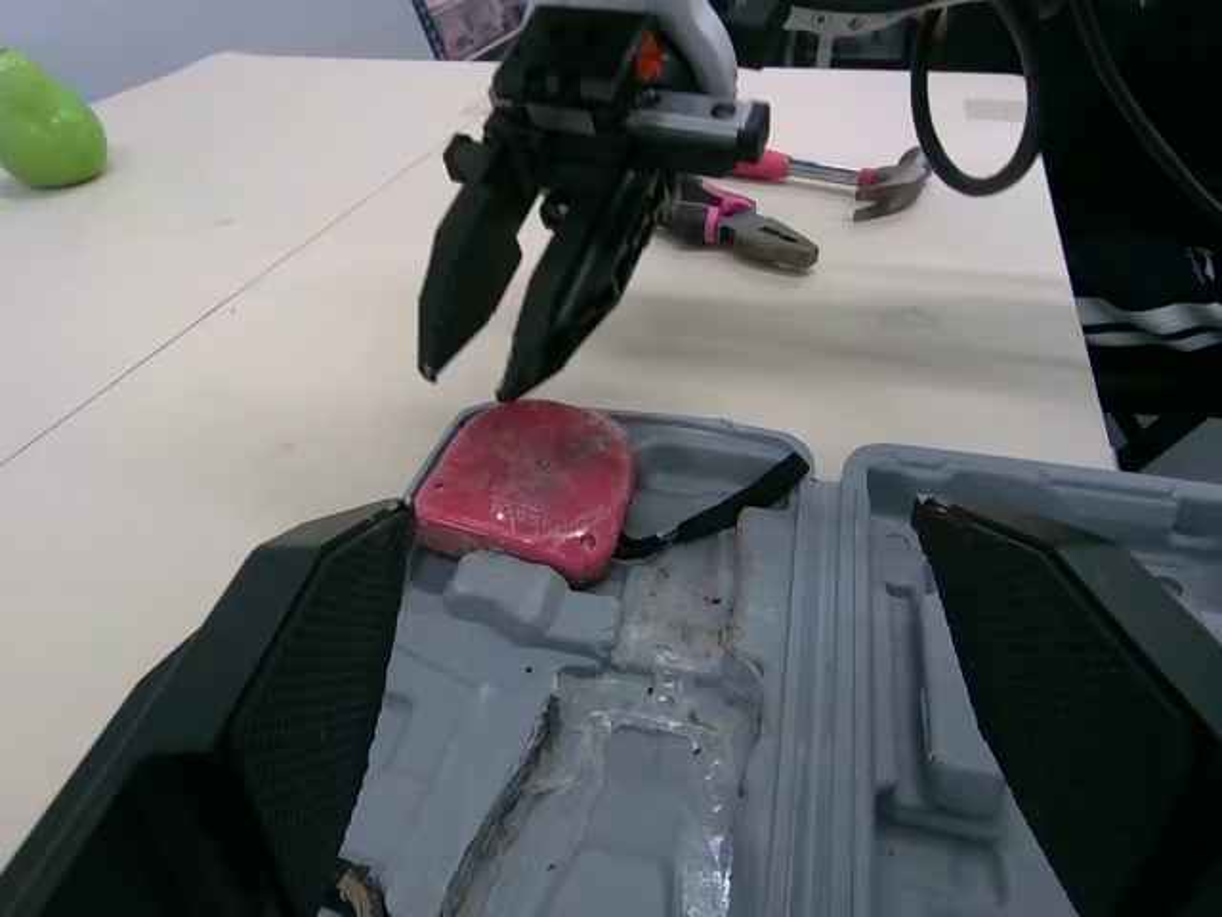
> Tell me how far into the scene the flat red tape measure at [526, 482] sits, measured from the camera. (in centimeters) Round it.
23 centimeters.
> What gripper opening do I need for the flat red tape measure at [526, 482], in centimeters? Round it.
6 centimeters.
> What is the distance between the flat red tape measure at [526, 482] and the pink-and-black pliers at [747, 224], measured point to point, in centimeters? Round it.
22 centimeters.
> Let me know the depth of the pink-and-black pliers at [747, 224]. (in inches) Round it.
15 inches.
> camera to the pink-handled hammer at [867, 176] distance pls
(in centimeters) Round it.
41 centimeters.
